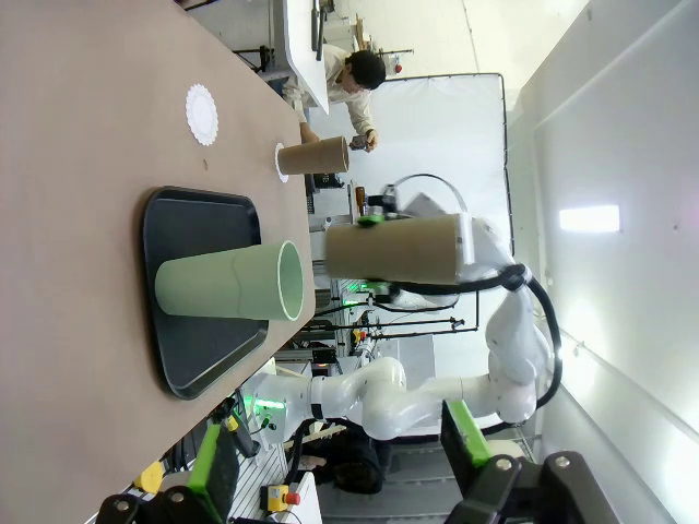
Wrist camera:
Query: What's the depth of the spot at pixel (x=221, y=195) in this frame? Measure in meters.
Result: Maybe 0.570 m.
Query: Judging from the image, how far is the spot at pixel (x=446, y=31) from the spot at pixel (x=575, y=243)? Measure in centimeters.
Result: Best guess: 254.9 cm.
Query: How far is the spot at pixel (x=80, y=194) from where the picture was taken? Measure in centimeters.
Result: About 30.5 cm from the camera.
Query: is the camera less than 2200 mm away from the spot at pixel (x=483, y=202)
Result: No.
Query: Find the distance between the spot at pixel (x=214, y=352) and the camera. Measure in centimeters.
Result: Maybe 55.7 cm.
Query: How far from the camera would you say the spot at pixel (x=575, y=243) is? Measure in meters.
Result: It's roughly 3.035 m from the lens.
